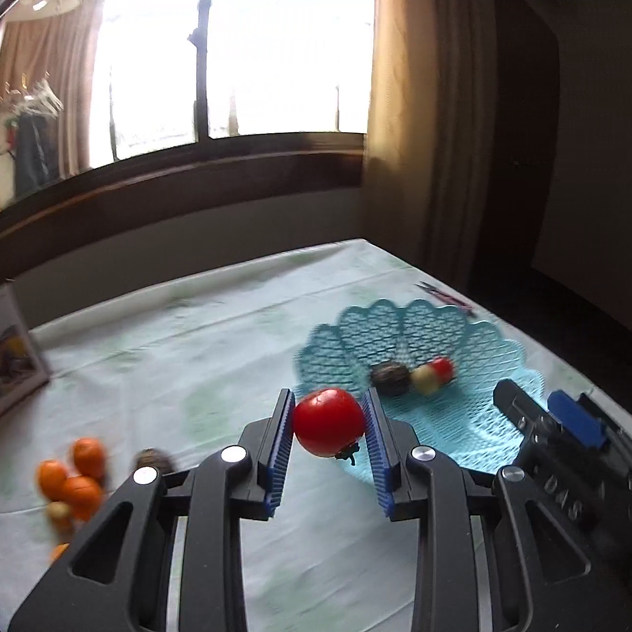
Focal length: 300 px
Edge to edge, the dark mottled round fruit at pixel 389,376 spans 3.8 cm.
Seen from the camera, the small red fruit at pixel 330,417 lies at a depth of 10.5 cm.
